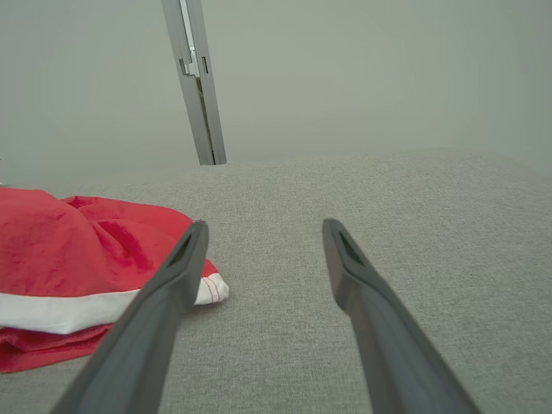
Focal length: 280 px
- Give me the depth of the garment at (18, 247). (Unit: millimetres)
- 195mm
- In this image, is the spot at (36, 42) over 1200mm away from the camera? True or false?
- false
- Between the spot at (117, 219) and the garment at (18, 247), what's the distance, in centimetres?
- 7.2cm
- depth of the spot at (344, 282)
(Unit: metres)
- 0.084m
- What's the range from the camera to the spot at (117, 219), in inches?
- 9.4in
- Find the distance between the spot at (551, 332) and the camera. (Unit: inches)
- 7.5in
